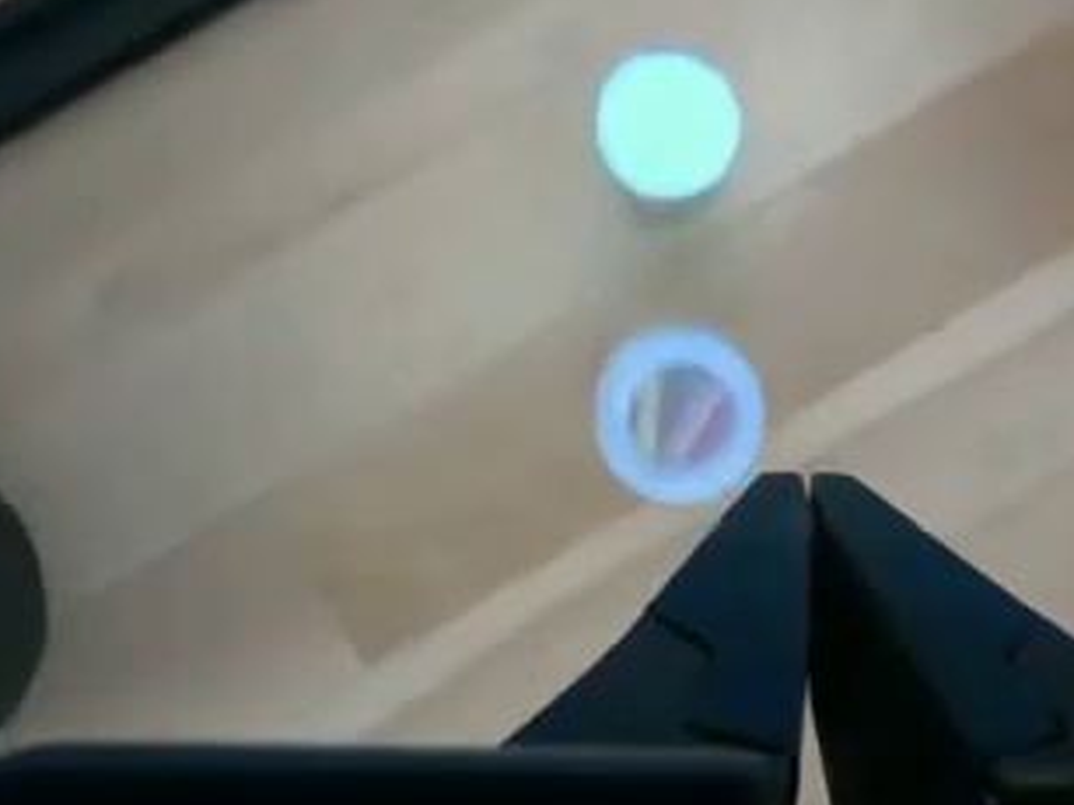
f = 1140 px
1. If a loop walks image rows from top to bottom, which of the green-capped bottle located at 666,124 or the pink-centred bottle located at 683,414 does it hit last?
the pink-centred bottle
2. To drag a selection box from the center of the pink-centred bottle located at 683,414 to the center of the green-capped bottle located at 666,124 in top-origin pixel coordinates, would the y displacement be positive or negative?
negative
